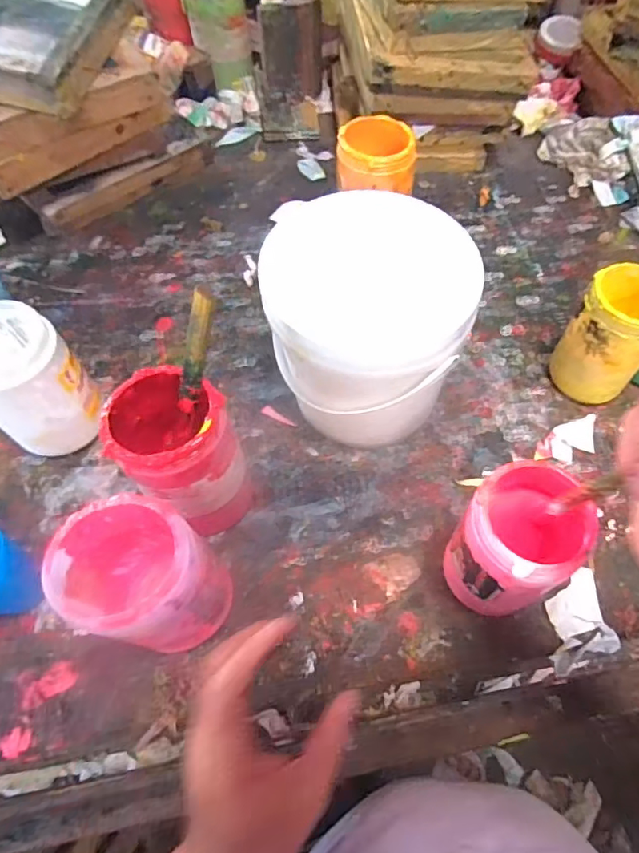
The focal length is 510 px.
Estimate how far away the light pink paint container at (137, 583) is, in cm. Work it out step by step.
Edges: (40, 582), (232, 582)
Actual size ≈ 15.6 cm
Size in the image = 232 - 40 = 192 px
Distance = focal length · actual size / size in the image = 510 · 15.6 / 192 = 41.4 cm
